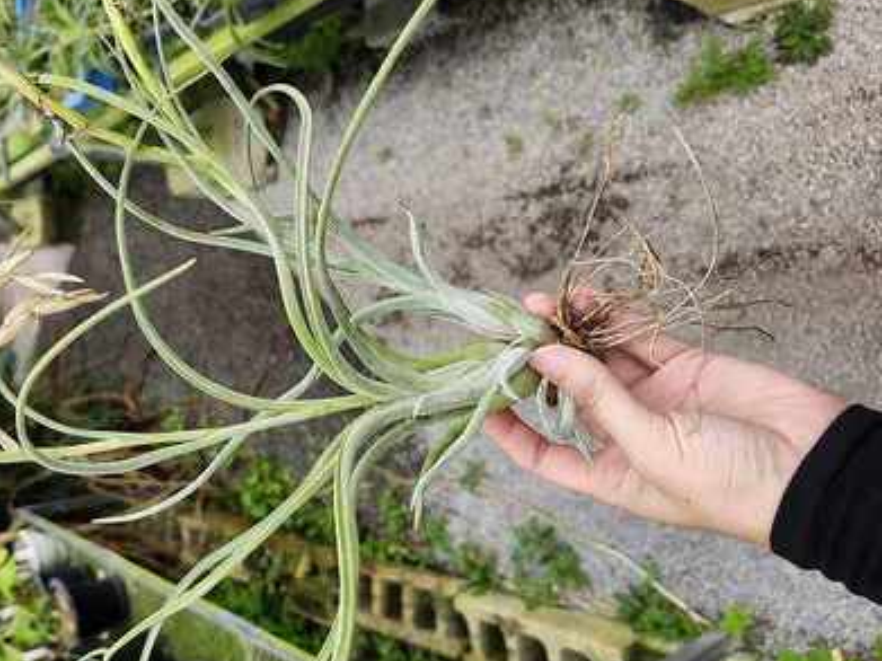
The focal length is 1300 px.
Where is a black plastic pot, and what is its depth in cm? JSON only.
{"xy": [91, 603], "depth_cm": 256.0}
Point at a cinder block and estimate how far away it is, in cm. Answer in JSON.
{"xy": [542, 648], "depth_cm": 225.1}
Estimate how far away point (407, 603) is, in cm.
243.5
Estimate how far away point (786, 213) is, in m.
1.842
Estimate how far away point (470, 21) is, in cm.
222.5
